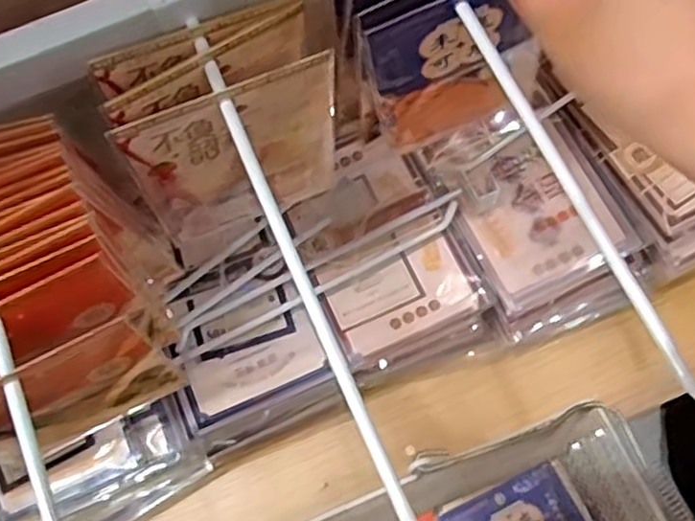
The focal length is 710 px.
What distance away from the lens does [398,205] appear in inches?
22.24

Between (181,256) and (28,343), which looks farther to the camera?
(181,256)

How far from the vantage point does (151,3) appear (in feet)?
0.991

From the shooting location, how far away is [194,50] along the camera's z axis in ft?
1.042

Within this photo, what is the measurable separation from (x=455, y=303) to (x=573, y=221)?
10.8cm

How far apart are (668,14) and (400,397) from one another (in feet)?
1.401

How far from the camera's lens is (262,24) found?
31.6cm

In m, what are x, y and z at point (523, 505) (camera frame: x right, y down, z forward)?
(0.121, 0.168, 0.494)

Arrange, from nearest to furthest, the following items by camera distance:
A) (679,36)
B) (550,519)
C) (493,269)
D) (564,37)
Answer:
(679,36) < (564,37) < (550,519) < (493,269)

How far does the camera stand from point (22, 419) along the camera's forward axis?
0.899 feet

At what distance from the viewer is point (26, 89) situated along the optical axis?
0.308 meters

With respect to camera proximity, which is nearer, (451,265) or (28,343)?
(28,343)

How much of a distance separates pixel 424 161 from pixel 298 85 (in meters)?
0.265

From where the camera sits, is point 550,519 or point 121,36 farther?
point 550,519

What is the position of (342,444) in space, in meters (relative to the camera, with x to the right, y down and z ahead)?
(-0.004, 0.150, 0.580)

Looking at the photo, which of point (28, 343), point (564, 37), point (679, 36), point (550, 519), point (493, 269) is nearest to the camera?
point (679, 36)

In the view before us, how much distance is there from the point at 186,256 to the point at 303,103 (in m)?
0.250

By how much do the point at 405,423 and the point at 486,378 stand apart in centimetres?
7.7

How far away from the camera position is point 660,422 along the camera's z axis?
2.259 ft

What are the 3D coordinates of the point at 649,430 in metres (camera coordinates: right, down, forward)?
(0.286, 0.161, 0.687)

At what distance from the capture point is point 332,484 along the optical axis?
1.855ft

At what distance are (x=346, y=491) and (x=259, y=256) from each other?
19.6 centimetres

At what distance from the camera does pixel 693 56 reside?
8.54 inches
